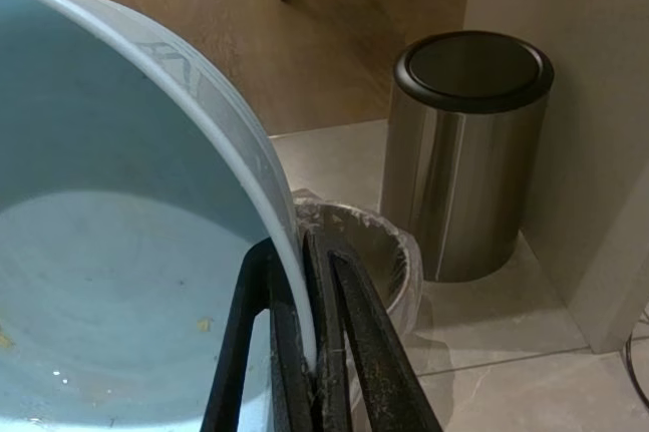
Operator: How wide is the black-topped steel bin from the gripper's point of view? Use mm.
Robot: 197
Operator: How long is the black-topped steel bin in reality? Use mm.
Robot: 363
